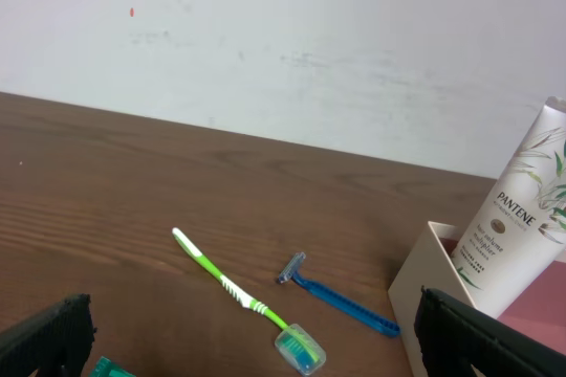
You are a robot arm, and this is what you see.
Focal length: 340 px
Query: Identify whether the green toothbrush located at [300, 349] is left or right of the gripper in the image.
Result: Right.
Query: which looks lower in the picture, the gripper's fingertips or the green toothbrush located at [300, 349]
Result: The green toothbrush located at [300, 349].
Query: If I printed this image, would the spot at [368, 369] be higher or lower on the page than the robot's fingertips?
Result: Lower.
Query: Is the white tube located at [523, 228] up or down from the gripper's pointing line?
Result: Down.
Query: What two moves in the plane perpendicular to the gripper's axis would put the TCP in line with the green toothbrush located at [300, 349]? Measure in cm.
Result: Right by 4.0 centimetres, then down by 15.2 centimetres.
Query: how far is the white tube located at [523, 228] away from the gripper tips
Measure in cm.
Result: About 22.9 centimetres.
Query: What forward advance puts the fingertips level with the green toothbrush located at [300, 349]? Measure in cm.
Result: About 10.8 centimetres.
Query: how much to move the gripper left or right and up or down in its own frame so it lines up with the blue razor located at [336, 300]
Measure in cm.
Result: Right by 8.4 centimetres, then down by 16.3 centimetres.
